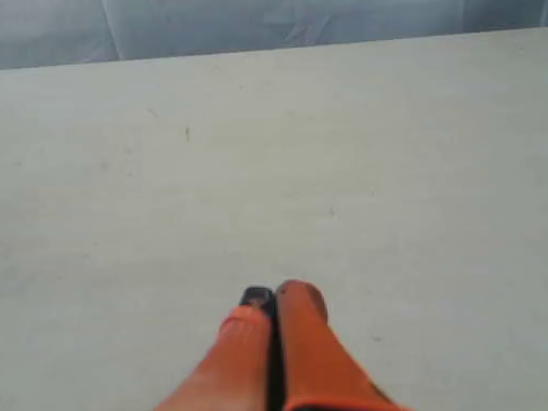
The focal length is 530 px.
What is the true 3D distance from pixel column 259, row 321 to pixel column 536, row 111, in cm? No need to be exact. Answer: 48 centimeters
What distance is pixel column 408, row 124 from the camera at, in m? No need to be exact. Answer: 0.50 meters
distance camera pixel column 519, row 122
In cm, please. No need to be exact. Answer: 48 centimeters
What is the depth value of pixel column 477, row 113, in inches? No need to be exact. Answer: 20 inches
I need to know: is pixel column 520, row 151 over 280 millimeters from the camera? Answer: yes
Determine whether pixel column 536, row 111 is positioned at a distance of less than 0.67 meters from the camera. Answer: yes
